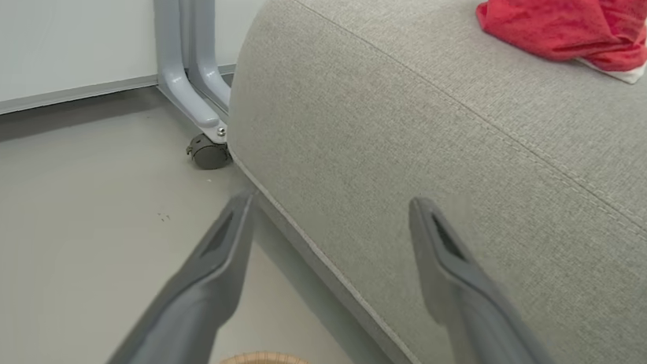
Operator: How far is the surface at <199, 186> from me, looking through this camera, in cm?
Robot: 60.1 centimeters
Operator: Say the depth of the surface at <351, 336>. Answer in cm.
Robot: 47.3 centimeters
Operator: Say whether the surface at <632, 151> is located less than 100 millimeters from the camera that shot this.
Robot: no
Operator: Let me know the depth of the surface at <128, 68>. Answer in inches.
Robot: 24.8 inches
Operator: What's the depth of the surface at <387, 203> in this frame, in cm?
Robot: 31.5 centimeters
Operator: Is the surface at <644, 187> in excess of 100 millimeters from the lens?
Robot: yes
